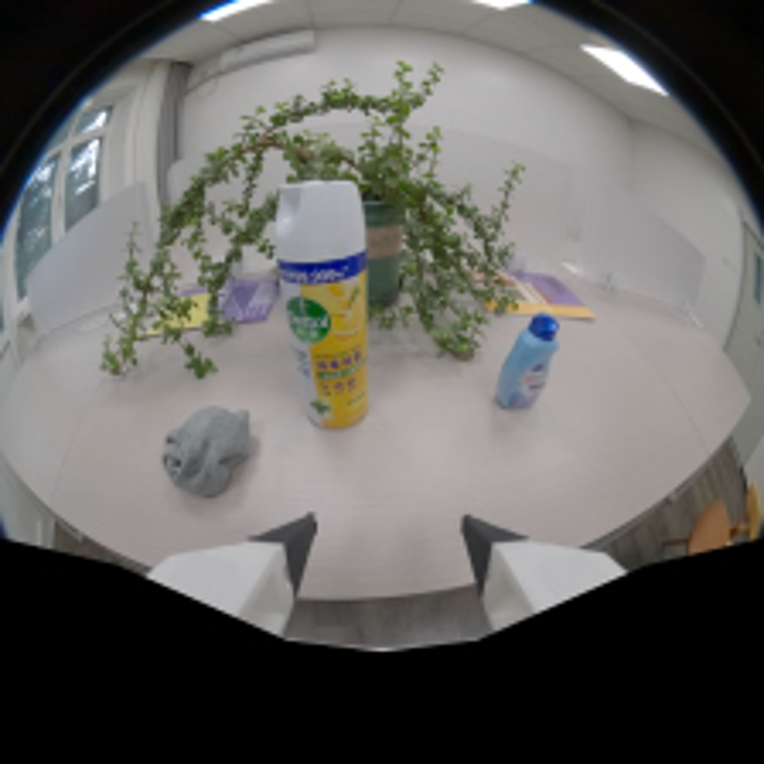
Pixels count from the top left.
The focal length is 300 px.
Which would be the incorrect pick if the instruction was 'take the one on the right in this view', the leafy green plant or the Dettol spray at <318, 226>?
the Dettol spray

If a robot misplaced the Dettol spray onto the blue bottle at <523, 376>'s location, which direction in the image fixes it, left or right?
left

Cutting away the image from the top down, is the leafy green plant gone before the blue bottle at <523, 376>?
yes

Leaving out the nearer of the blue bottle at <523, 376> and the Dettol spray to the camera, is the Dettol spray the one left?
no

